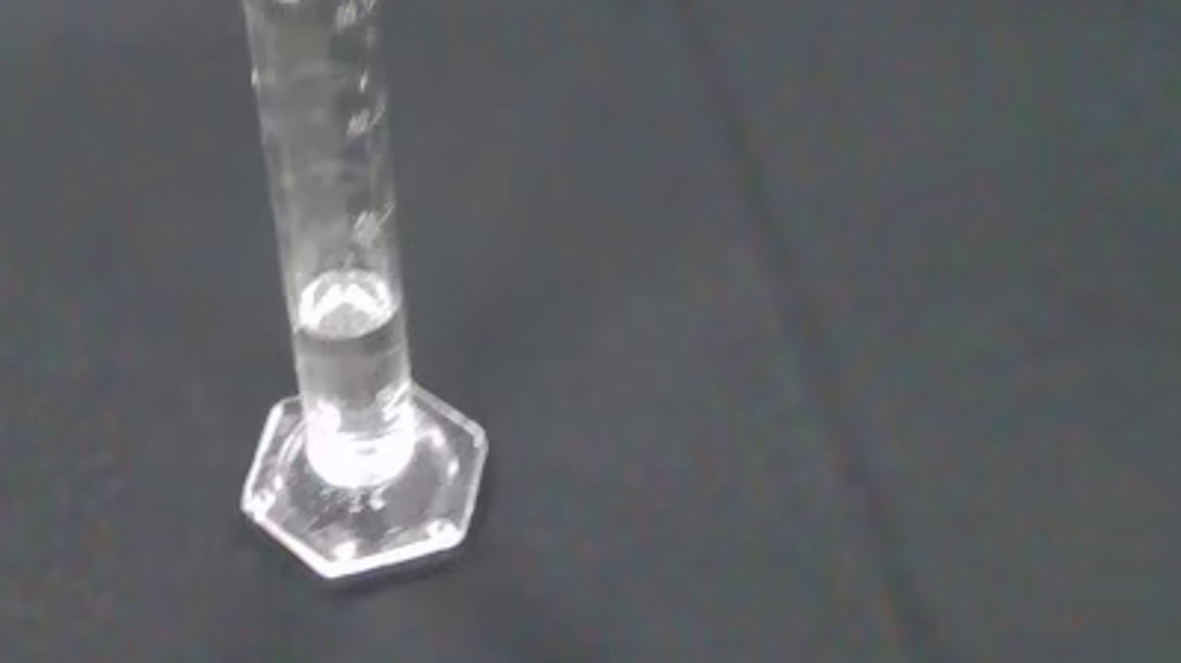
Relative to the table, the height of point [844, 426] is 0.0 centimetres.
